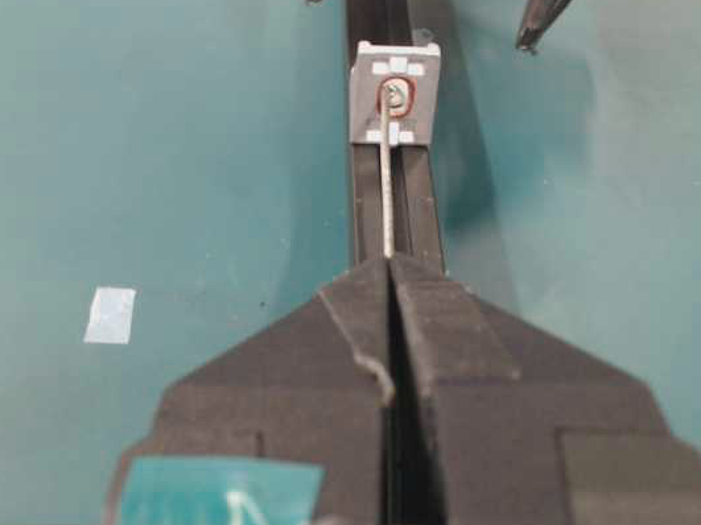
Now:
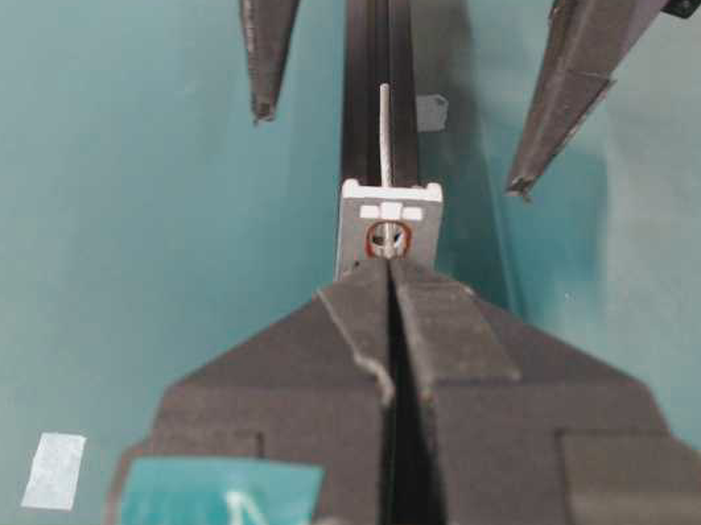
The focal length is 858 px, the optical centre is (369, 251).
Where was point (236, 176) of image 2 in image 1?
[252, 89]
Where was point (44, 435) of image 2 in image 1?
[98, 289]
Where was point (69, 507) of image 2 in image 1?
[125, 341]
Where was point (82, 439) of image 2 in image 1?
[132, 292]
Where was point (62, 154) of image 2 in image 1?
[96, 74]
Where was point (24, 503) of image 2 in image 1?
[86, 339]
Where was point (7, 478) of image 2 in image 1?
[69, 321]
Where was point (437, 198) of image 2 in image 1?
[436, 53]
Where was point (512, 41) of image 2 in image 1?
out of view
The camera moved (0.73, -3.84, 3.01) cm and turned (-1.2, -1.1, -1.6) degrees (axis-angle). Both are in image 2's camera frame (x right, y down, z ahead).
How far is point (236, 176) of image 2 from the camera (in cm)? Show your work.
Match in image 1: (252, 89)
Lens distortion: small
Without the rotation = (252, 89) rotated by (1.2, 1.1, 1.6) degrees = (273, 68)
Parallax in y = 68 − 176 = -108 px
Pixels from centre = 68 − 251 = -183 px
Depth = (focal length × move down − pixels from centre × move ahead) ÷ parallax = (858 × (-3.84) − (-183) × 3.01) ÷ (-108) = (-3294.72 − (-550.83)) ÷ (-108) = -2743.89 ÷ (-108) = 25.4 cm
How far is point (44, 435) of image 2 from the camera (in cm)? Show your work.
Match in image 1: (98, 289)
Lens distortion: small
Without the rotation = (98, 289) rotated by (1.2, 1.1, 1.6) degrees = (115, 264)
Parallax in y = 264 − 435 = -171 px
Pixels from centre = 264 − 251 = 13 px
Depth = (focal length × move down − pixels from centre × move ahead) ÷ parallax = (858 × (-3.84) − 13 × 3.01) ÷ (-171) = (-3294.72 − 39.13) ÷ (-171) = -3333.85 ÷ (-171) = 19.5 cm
